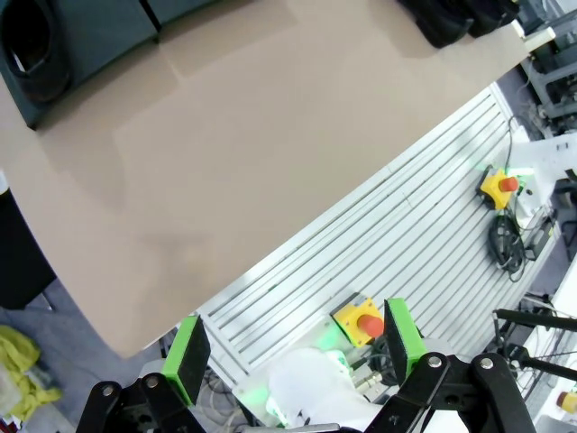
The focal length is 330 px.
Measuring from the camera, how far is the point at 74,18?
0.299 meters

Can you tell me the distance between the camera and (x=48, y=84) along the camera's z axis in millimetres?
268

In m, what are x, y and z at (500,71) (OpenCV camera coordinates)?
(0.509, -0.372, 0.625)

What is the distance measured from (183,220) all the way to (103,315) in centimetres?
17.8

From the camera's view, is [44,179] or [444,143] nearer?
[44,179]

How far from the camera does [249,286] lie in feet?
1.926

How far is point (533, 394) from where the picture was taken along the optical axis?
69.0 cm

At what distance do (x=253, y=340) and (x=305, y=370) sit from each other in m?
0.118

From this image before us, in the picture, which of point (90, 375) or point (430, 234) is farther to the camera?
point (90, 375)

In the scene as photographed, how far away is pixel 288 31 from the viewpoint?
47.0 cm

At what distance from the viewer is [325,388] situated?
45.6cm

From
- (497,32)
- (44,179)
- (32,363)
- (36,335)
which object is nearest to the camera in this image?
(44,179)

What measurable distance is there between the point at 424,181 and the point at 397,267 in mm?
204

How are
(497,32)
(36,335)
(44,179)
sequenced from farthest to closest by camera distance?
(36,335) → (497,32) → (44,179)

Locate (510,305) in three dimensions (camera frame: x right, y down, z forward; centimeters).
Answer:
(63.3, 23.6, 78.4)

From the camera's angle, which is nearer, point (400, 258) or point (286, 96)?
point (286, 96)

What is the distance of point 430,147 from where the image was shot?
0.706 m

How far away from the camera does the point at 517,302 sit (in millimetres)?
792

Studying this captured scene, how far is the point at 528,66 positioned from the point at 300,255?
8.338 feet

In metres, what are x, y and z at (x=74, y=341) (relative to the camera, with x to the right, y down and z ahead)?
(-0.935, 0.503, 1.120)

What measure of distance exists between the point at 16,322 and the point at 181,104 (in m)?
1.372

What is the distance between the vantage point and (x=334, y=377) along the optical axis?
491 mm

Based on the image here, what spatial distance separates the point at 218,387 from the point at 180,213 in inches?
42.48
